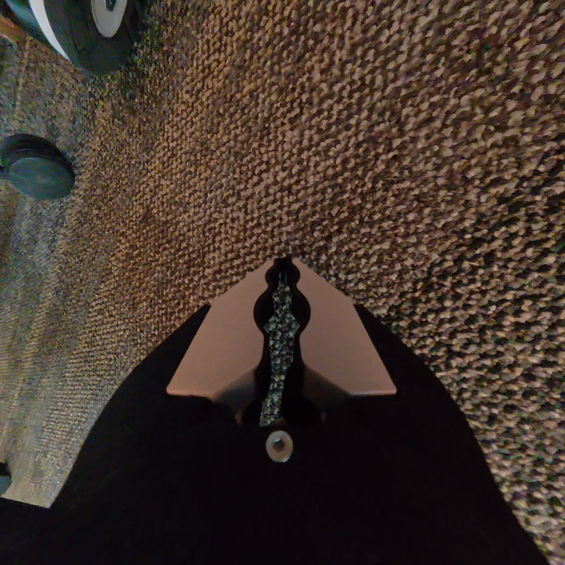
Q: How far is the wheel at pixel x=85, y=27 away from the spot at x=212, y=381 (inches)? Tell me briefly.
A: Between the wheel at pixel x=85, y=27 and the spot at x=212, y=381, the distance is 10.6in.
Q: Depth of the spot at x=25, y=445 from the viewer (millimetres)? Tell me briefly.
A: The estimated depth of the spot at x=25, y=445 from the camera is 428mm.
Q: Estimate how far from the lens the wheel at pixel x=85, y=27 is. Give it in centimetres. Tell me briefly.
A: The wheel at pixel x=85, y=27 is at a depth of 17.3cm.
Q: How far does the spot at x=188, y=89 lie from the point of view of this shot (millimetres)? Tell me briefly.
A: From the viewpoint of this photo, the spot at x=188, y=89 is 200mm away.
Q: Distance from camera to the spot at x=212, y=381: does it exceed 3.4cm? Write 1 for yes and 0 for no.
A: 1
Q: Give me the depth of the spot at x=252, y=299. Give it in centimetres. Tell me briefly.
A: The camera is separated from the spot at x=252, y=299 by 9.7cm.
